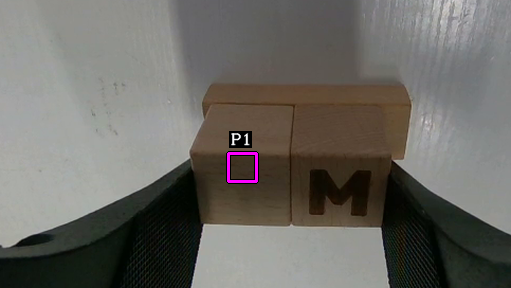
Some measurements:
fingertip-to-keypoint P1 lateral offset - left by 1.4 cm
